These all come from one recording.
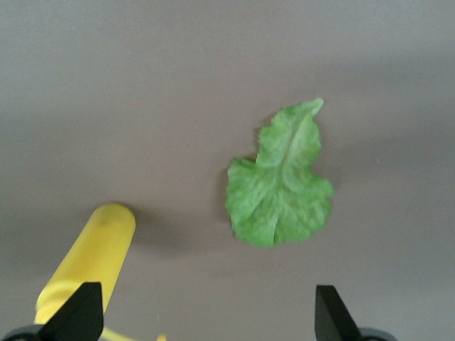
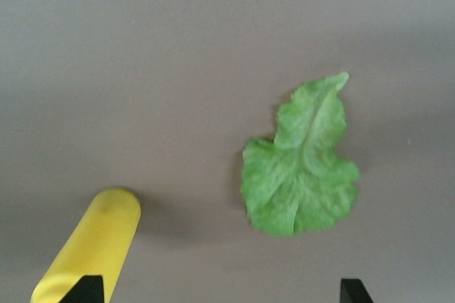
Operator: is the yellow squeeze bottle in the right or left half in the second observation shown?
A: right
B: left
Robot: B: left
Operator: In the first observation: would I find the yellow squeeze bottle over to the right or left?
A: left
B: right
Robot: A: left
